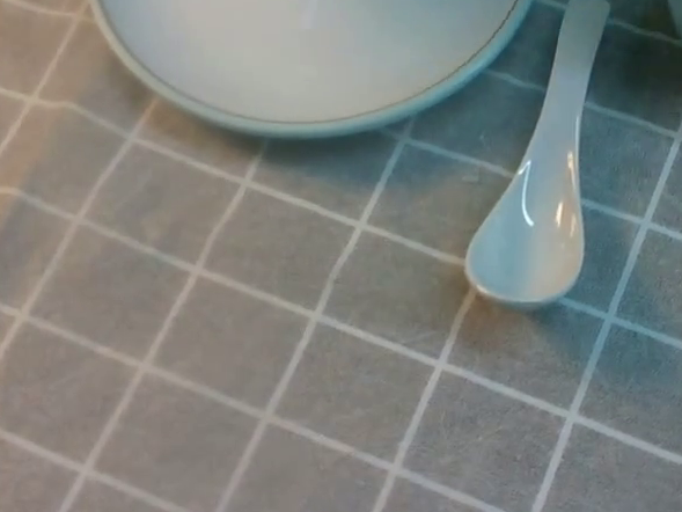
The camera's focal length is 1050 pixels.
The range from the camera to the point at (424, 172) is 15.5in.
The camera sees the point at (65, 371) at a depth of 15.1in.
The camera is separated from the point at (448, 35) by 15.8in.
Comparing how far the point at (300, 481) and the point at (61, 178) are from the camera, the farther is the point at (61, 178).
